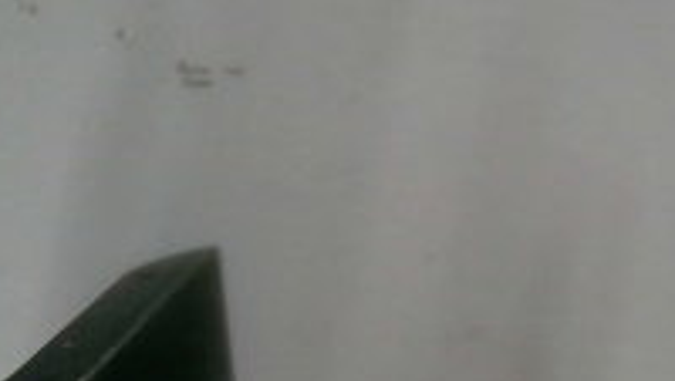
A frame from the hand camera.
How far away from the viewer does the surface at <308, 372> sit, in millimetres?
171mm.
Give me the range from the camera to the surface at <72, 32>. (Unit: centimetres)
19.2cm.
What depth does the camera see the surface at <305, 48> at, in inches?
7.3in.
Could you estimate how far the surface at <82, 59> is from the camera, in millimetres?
190mm.
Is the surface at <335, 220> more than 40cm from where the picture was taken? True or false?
False.
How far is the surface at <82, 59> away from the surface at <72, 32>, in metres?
0.007m.
